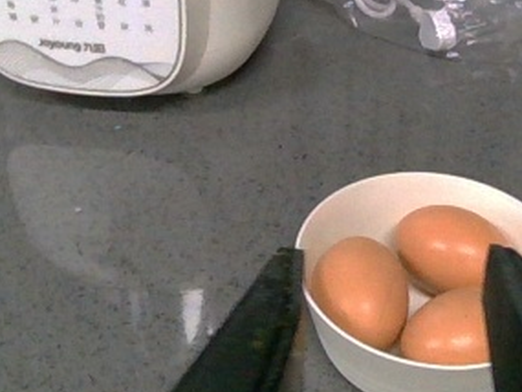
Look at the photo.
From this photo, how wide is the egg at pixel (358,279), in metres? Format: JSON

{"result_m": 0.045}

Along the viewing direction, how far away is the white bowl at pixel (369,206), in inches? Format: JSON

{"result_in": 13.9}

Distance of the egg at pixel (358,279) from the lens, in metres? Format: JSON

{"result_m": 0.309}

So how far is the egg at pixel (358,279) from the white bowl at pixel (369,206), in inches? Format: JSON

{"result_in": 2.0}

